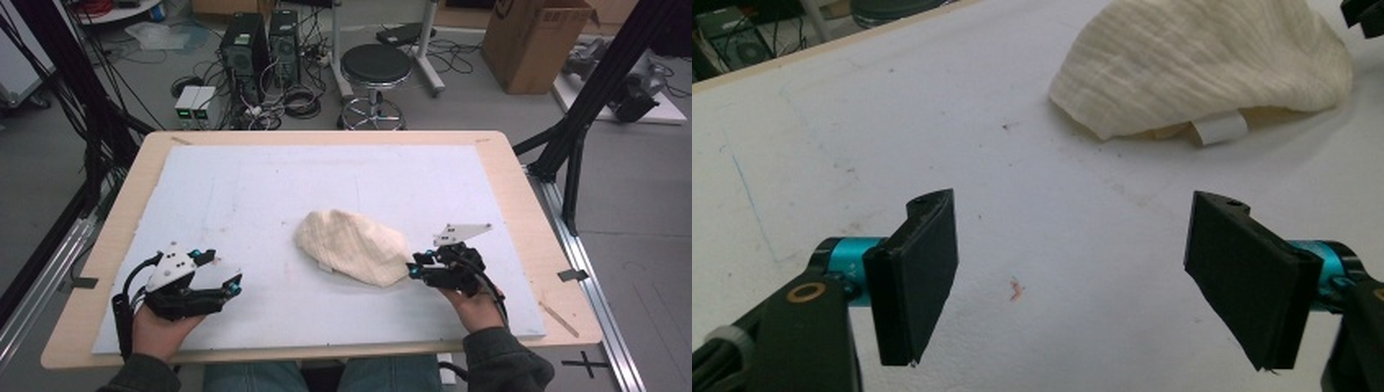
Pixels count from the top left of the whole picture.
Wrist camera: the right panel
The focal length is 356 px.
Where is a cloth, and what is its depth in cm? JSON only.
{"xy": [1199, 66], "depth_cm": 23.6}
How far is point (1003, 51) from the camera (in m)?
0.36
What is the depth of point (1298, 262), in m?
0.07
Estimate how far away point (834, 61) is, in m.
0.36
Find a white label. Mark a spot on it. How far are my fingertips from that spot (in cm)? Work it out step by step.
Where the fingertips would meet: at (1068, 219), depth ≈ 11.4 cm
White label: at (1218, 127), depth ≈ 24.5 cm
Ahead = object depth - fingertip depth = 24.5 - 11.4 = 13.1 cm
Right of the fingertips ≈ 11.5 cm
Down from the fingertips ≈ -5.5 cm
Straight-line distance = sqrt(ahead^2 + right^2 + down^2) = sqrt(13.1^2 + 11.5^2 + (-5.5)^2) = 18.3 cm
